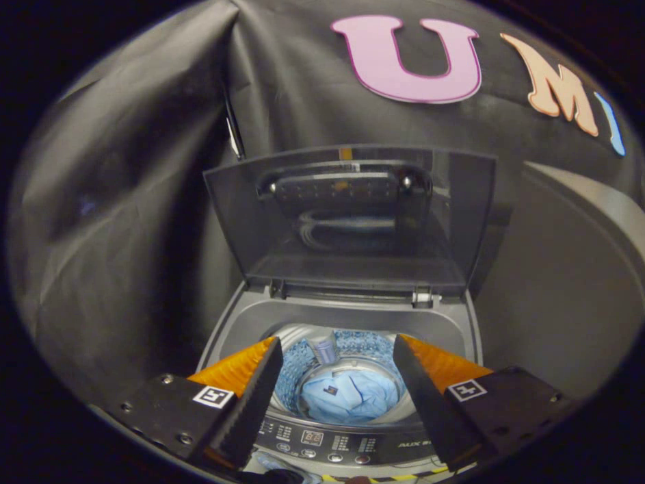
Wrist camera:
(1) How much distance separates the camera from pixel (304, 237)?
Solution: 28.2 cm
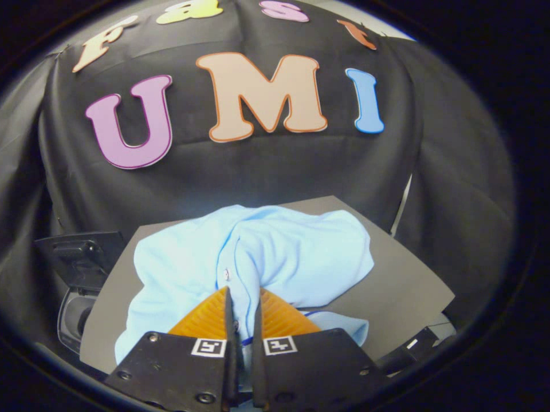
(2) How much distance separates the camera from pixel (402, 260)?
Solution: 17.4 cm
